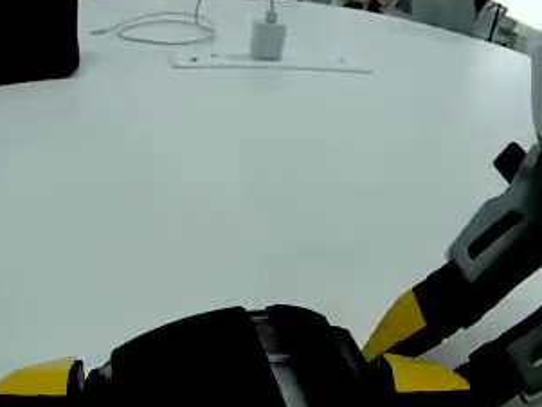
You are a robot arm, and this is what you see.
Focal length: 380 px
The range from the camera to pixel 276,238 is 23.5 centimeters.
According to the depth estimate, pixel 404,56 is 67.3 centimeters from the camera.
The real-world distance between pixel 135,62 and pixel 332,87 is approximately 24.8 centimeters.
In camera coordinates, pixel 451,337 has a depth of 19.2 centimeters.
